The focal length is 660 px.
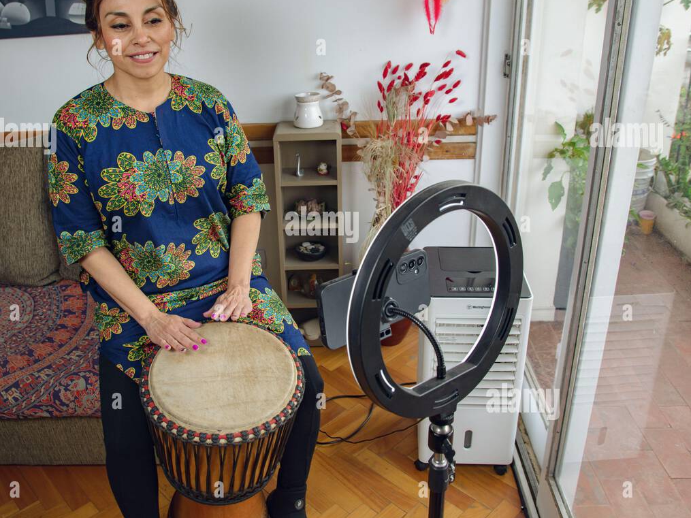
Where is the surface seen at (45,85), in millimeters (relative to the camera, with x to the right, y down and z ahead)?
(-1236, -717, 2685)

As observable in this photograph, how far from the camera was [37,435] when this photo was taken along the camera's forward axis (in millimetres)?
2078

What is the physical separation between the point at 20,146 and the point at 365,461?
5.92 ft

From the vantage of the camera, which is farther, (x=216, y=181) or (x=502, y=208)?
(x=216, y=181)

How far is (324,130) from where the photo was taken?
2.57m

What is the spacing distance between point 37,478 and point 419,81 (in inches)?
79.1

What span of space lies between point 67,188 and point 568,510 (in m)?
1.56

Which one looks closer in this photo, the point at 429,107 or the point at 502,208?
the point at 502,208

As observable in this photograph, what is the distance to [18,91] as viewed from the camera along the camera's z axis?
269cm

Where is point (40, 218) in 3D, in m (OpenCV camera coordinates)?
(-1.13, -0.15, 2.42)

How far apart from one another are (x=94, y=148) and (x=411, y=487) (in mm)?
1354

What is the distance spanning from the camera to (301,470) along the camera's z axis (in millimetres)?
1720

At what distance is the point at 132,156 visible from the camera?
5.50 ft

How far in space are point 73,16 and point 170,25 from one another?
117 centimetres

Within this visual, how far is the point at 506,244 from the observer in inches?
34.5

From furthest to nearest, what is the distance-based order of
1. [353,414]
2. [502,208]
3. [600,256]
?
[353,414], [600,256], [502,208]

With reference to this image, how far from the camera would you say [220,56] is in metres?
2.65

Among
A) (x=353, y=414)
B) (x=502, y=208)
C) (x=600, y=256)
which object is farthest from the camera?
(x=353, y=414)

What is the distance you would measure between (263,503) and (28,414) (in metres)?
0.81

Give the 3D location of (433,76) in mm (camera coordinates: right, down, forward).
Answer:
(352, -734, 2670)

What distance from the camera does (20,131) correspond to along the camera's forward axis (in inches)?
108

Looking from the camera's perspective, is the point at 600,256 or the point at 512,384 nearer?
the point at 600,256

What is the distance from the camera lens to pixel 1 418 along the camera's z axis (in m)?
2.05
